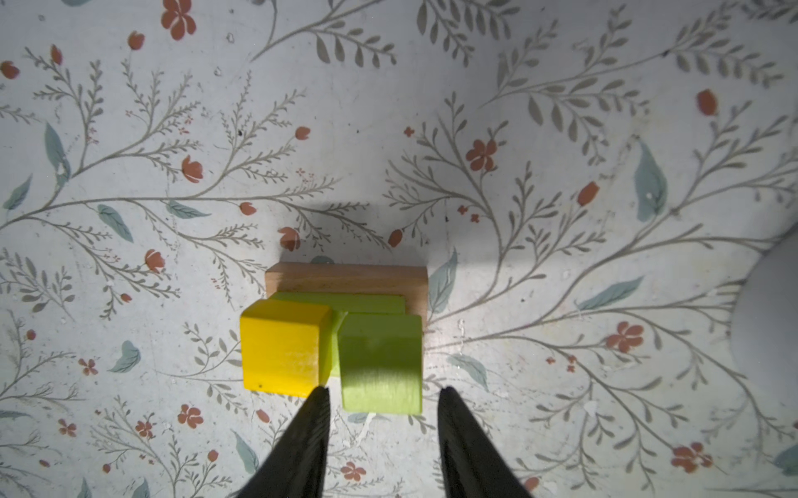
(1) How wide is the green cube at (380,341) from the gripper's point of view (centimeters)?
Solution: about 2.9 cm
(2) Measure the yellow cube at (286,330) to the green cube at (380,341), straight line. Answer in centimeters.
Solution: about 3.4 cm
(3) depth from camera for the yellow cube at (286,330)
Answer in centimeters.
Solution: about 9.9 cm
